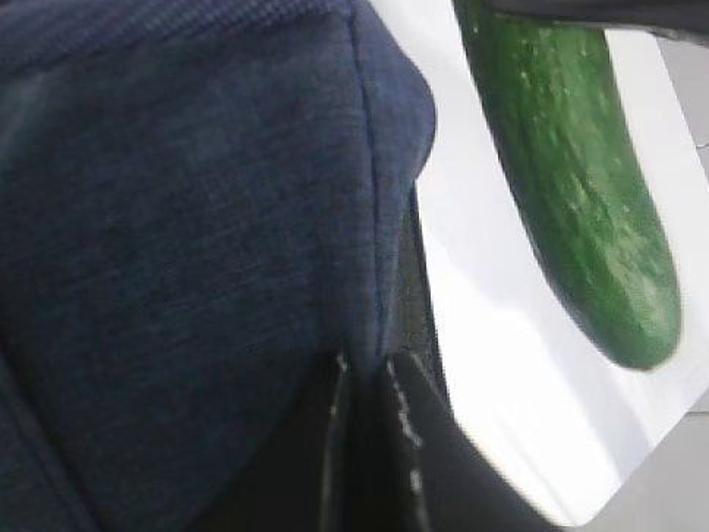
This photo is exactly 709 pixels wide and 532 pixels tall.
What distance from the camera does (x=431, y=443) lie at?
9.4cm

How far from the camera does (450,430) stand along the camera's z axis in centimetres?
9.8

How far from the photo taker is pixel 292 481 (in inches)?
3.38

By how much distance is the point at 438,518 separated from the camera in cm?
7.8

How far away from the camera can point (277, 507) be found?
0.265 feet

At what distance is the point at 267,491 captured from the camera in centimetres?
8.4
